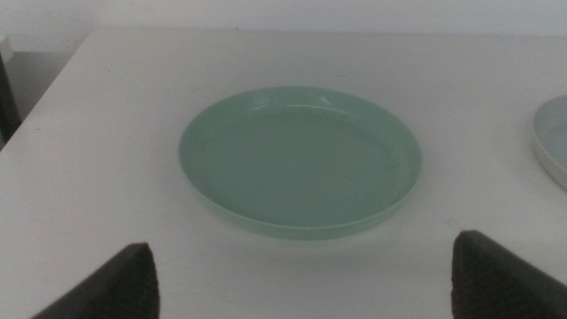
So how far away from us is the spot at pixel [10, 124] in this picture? 41.2 centimetres
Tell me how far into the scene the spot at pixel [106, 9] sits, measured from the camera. 59.3 centimetres
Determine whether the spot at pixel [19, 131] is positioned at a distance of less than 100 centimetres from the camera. yep
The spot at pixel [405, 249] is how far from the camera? 30.6 centimetres
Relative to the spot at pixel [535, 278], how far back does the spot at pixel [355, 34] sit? 51.8 centimetres
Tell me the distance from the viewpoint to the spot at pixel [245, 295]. 27.6 centimetres
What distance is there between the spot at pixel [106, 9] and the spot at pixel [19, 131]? 24.0 centimetres
